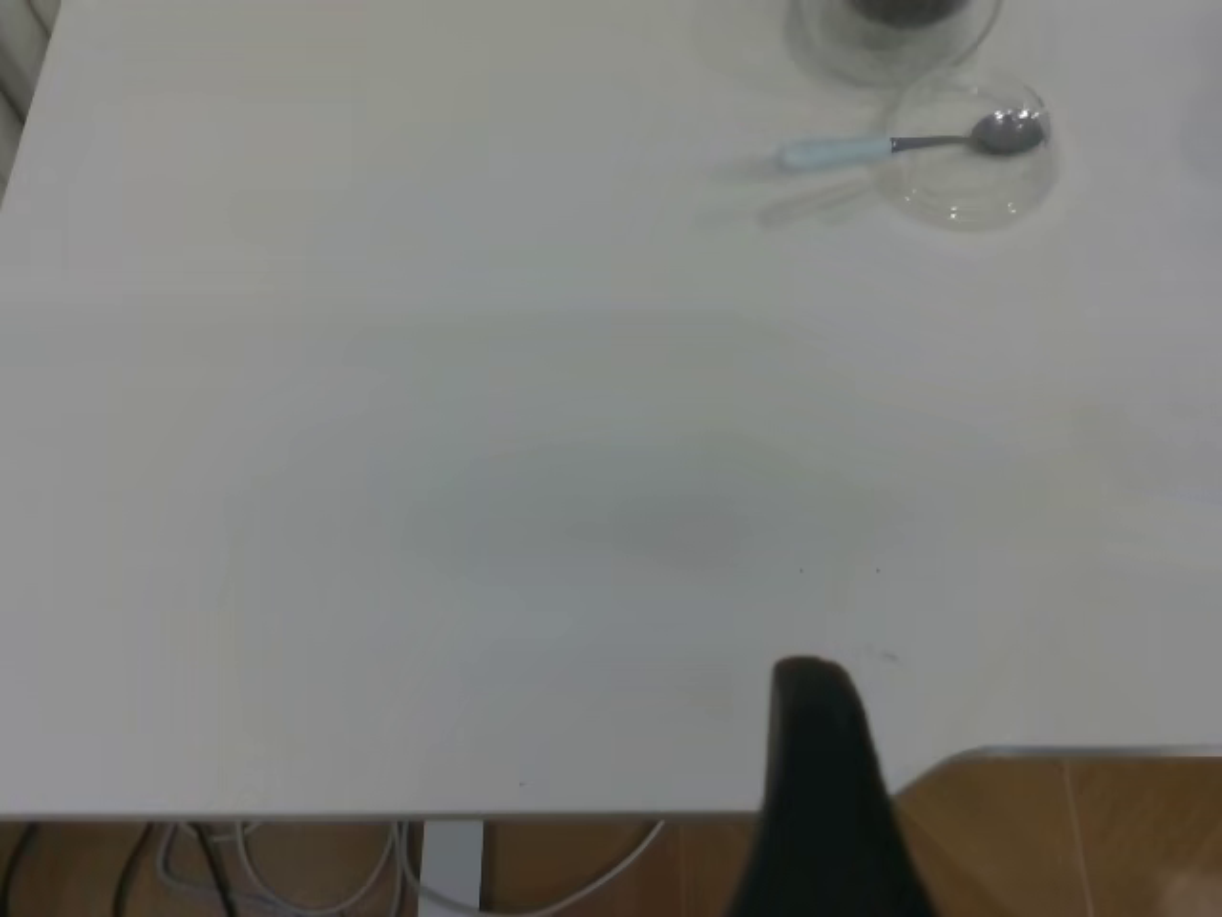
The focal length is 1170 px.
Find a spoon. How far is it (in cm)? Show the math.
Pixel: (1012, 132)
Opposite edges: (780, 150), (1047, 129)
Size in the image = sqrt((1047 - 780)^2 + (150 - 129)^2) = 268 px
True size ≈ 13.1 cm
Distance from the camera = focal length * true size / size in the image = 1170 * 13.1 / 268 = 57.2 cm
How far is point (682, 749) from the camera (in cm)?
46.5
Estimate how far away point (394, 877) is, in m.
1.204
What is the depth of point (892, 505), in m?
0.504
